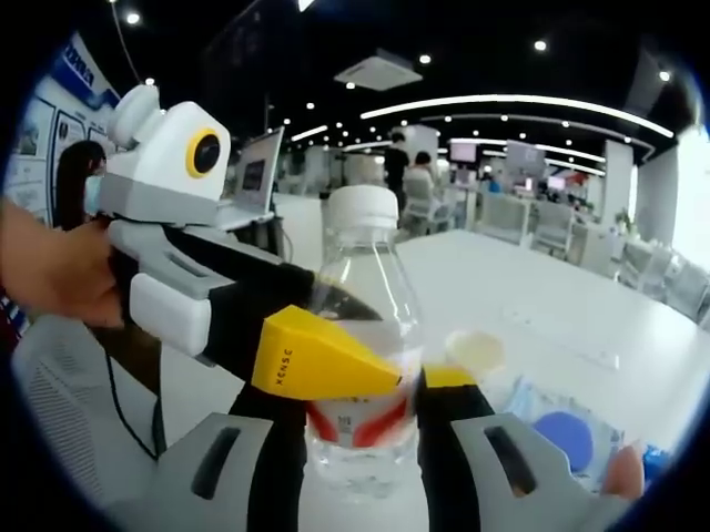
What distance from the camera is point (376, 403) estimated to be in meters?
0.077

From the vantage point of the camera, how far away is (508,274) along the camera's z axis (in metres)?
0.582

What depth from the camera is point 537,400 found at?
0.192 m

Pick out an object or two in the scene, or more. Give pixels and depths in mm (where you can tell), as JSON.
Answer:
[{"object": "blue-printed clear packet", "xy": [560, 427]}, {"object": "red-and-white label", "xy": [357, 423], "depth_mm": 77}]

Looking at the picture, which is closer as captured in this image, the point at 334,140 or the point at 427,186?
the point at 427,186

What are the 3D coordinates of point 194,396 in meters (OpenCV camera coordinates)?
(-0.218, 0.178, 0.215)

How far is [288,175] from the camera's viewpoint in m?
4.745

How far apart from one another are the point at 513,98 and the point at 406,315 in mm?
4467

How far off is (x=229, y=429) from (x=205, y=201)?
11.9cm

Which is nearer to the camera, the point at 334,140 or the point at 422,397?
the point at 422,397

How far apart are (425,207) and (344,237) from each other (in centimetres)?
291.8

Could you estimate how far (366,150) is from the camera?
499.7 centimetres

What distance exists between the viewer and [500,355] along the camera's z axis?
0.206 meters

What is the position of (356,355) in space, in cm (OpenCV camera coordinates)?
(-0.1, 2.8, 6.7)

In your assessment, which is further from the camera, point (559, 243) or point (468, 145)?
point (468, 145)

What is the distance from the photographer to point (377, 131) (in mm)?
4995

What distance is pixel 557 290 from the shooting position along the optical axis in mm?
474

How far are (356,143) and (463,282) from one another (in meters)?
5.384
